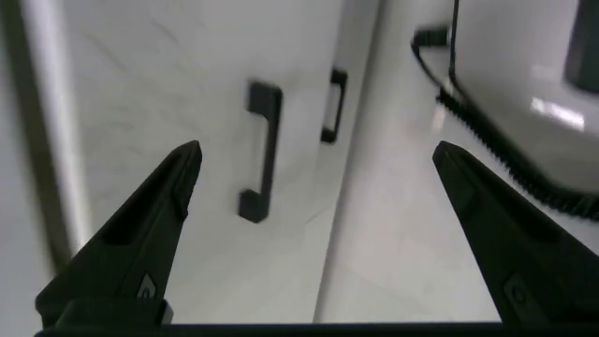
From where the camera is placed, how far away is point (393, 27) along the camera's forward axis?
455 millimetres

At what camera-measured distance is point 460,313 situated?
56.2cm

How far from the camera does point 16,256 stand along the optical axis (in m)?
0.166

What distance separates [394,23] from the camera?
45.3 cm

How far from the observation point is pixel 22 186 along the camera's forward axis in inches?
6.21
